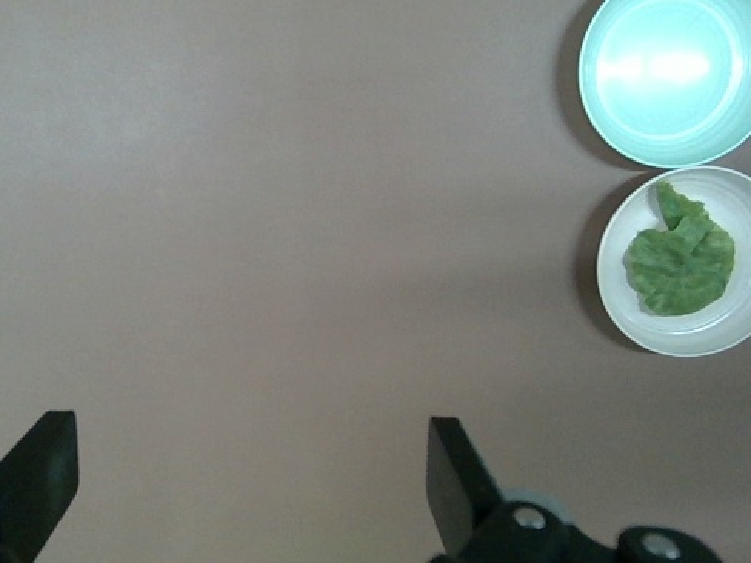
Suppose you stand behind the camera facing the same way. Which shoulder, right or left, is the blue plate at [680, 45] farther from?
Answer: Left
If the image were cropped to keep only x >= width / 2, would the wrinkled green lettuce leaf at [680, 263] be cut out?
Answer: No
